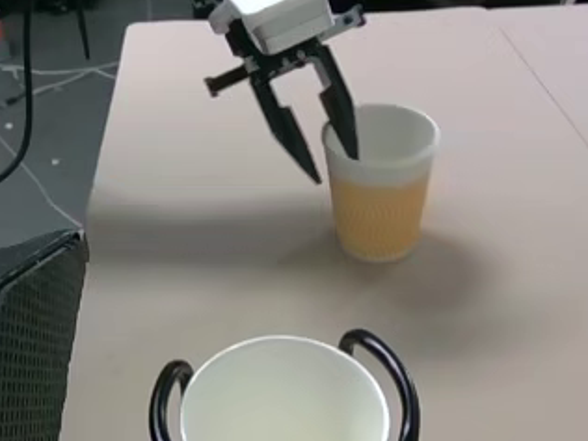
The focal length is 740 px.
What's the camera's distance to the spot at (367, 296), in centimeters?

44.6

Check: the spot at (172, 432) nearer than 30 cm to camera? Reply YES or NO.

NO

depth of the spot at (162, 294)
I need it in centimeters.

44.6

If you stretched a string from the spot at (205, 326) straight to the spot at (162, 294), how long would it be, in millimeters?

37

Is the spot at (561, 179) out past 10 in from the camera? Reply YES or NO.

YES

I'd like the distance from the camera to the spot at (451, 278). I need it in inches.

18.0

